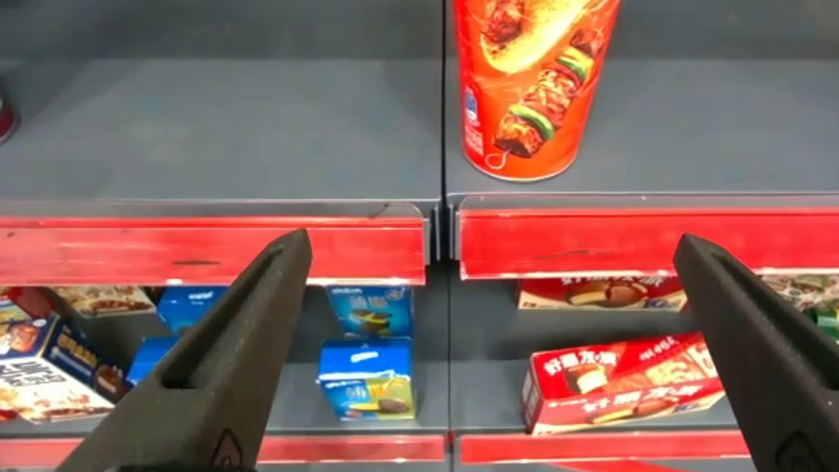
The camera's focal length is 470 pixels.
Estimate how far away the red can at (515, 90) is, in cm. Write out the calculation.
Physical size ≈ 6.5 cm
Edges: (460, 90), (594, 90)
Size in the image = 594 − 460 = 134 px
Distance = focal length × physical size ÷ size in the image = 470 × 6.5 ÷ 134 = 22.8 cm
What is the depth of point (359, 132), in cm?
29.6
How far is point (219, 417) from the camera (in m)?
0.075
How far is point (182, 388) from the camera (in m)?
0.078
